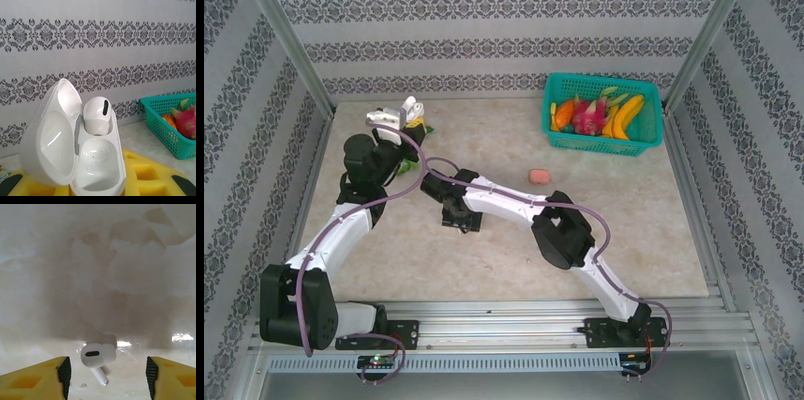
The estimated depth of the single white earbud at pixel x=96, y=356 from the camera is 10 centimetres.
